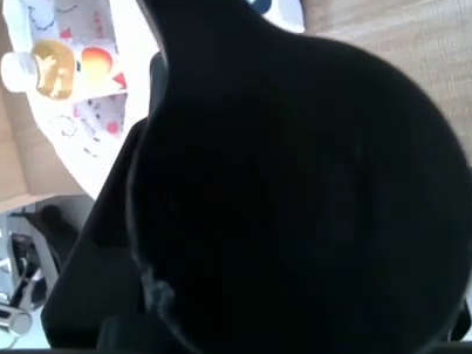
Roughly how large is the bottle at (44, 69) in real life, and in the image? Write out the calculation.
True size ≈ 12.0 cm
Edges: (1, 69), (118, 69)
Size in the image = 118 - 1 = 117 px
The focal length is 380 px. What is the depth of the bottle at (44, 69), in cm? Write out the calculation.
Distance from the camera = focal length · true size / size in the image = 380 · 12.0 / 117 = 39.0 cm
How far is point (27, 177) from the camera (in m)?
0.787
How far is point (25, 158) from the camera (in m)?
0.783
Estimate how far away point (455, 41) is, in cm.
29.3
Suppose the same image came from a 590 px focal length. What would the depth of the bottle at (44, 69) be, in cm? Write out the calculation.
Distance from the camera = focal length · true size / size in the image = 590 · 12.0 / 117 = 60.5 cm
